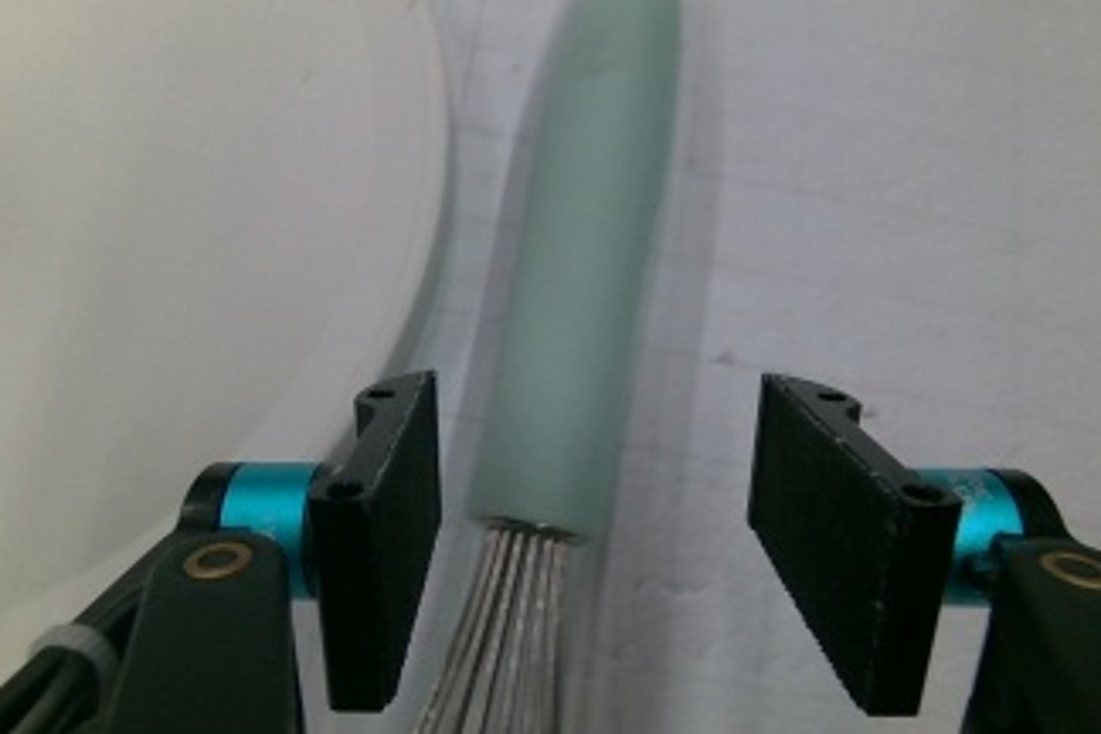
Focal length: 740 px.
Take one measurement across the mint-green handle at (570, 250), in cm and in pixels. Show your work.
Real size ≈ 2.3 cm
Opposite edges: (520, 241), (647, 264)
Size in the image = √((647 − 520)² + (264 − 241)²) = 129 px
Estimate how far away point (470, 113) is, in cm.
15.4
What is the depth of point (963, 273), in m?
0.153
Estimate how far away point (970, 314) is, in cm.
15.1
